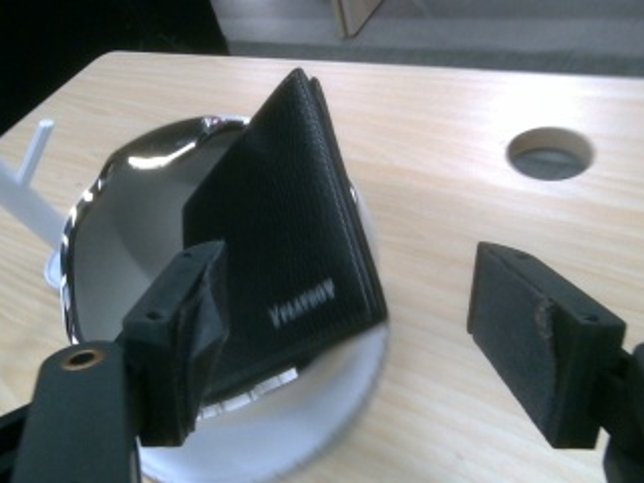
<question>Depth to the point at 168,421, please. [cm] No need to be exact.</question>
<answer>~7 centimetres</answer>
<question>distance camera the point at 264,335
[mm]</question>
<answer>~160 millimetres</answer>
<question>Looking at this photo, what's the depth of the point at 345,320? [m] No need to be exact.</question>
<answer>~0.13 metres</answer>
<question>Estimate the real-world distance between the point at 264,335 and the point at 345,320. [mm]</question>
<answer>~40 millimetres</answer>
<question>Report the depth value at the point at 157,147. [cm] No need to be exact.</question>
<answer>~19 centimetres</answer>
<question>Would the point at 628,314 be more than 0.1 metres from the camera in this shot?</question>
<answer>Yes</answer>
